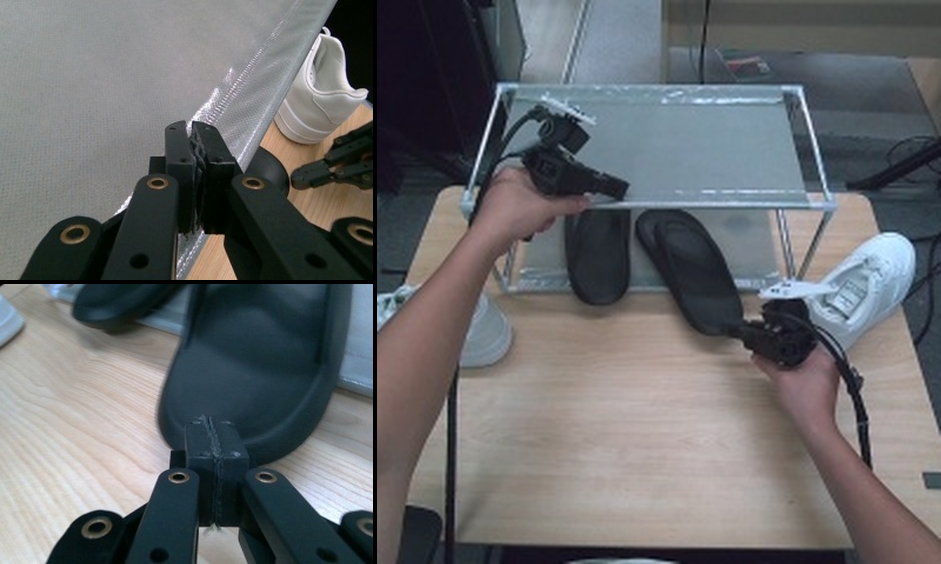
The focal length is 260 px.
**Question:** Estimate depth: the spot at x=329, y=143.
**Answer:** 42.7 centimeters

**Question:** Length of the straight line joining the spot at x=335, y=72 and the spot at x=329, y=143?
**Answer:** 11.3 centimeters

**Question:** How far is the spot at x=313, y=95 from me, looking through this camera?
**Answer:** 34.5 centimeters

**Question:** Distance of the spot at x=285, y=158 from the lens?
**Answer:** 38.6 centimeters

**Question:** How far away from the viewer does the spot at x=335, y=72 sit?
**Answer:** 38.5 centimeters

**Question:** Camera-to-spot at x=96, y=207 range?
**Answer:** 13.6 centimeters

